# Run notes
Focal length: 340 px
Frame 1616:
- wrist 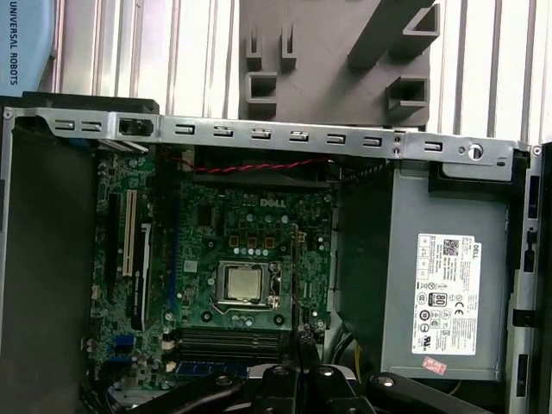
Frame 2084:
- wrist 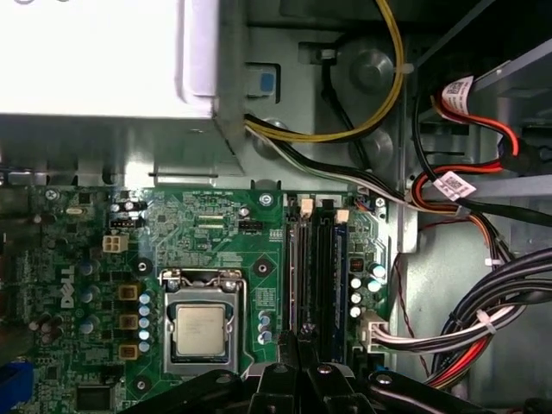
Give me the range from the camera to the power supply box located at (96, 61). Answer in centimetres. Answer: I'd estimate 7.3 cm.
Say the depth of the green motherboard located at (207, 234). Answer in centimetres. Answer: The camera is 21.5 cm from the green motherboard located at (207, 234).
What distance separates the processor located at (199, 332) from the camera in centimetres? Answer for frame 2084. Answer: It's about 21.0 cm away.
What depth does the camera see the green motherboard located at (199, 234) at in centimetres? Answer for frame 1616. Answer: About 35.3 cm.
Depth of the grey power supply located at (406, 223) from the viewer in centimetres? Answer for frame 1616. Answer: That's 21.8 cm.
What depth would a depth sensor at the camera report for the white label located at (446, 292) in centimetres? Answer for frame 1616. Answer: Close to 21.9 cm.
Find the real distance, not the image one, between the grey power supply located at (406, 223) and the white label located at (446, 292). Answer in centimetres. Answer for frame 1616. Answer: About 5.2 cm, straight-line.
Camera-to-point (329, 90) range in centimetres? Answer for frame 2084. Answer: 22.6 cm from the camera.
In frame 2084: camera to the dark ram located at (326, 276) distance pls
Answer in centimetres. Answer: Roughly 20.9 cm.
